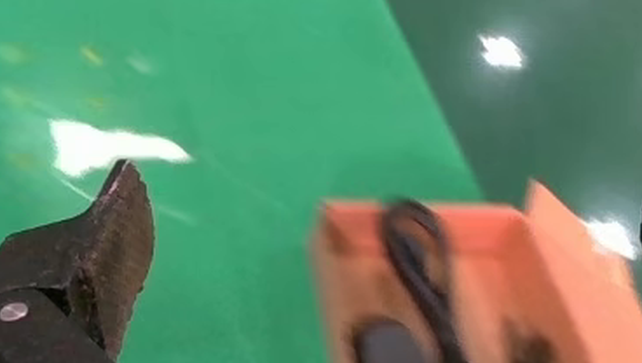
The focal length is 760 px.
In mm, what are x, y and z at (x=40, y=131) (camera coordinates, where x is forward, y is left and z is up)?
(607, 221, 40)

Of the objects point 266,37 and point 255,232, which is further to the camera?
point 266,37

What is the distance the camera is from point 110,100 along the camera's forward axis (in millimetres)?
652

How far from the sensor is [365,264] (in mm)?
609

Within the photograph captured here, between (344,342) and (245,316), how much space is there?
0.07 metres

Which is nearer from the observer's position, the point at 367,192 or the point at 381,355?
the point at 381,355

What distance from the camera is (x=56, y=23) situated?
70.0cm

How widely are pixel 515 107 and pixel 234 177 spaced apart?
1.36 m

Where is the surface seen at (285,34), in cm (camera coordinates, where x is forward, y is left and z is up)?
(78.6, 3.7, 15.4)

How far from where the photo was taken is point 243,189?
2.061 ft

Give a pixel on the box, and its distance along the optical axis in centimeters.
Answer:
(594,321), 59.3 centimeters

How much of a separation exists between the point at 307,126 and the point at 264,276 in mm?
177

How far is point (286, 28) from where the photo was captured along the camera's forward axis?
0.79 m

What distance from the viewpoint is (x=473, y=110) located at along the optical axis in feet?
5.93

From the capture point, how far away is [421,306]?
0.56m

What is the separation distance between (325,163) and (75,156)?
209mm

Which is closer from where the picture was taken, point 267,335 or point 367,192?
point 267,335

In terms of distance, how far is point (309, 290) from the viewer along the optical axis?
0.58 meters
